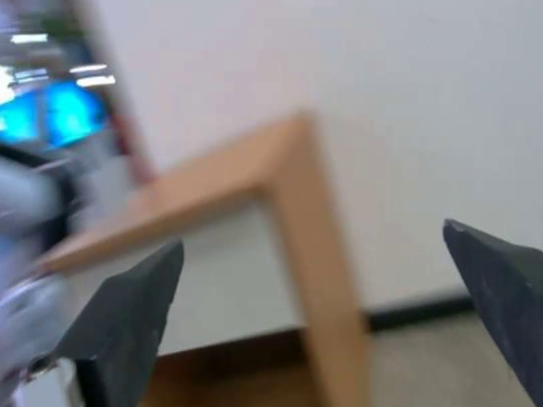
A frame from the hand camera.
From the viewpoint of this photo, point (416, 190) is 26.9 inches away.
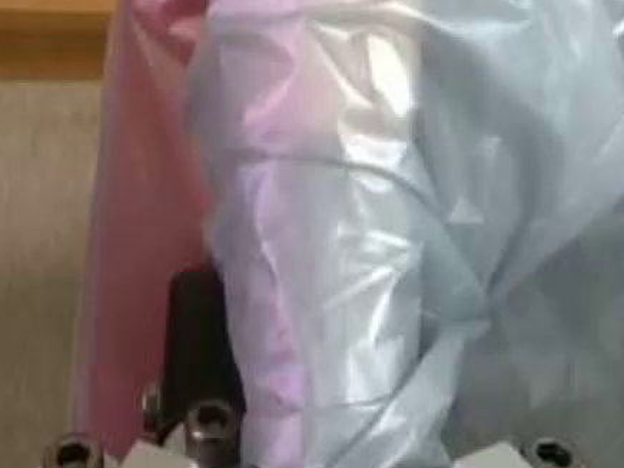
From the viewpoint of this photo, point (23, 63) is 16.8 inches away.
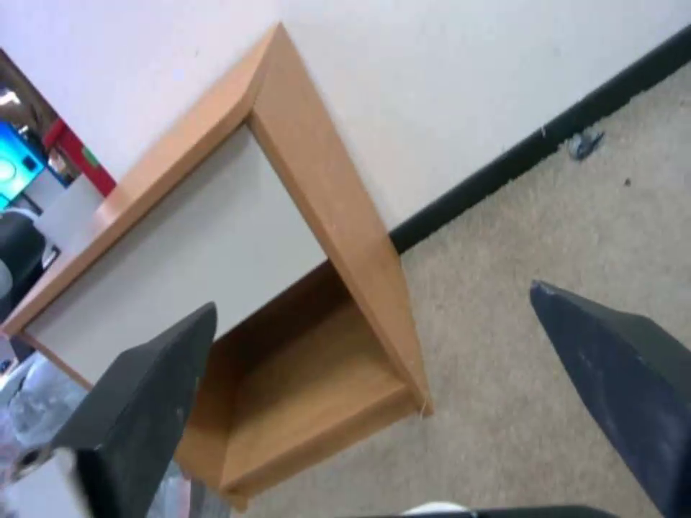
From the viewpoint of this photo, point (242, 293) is 17.4 inches away.
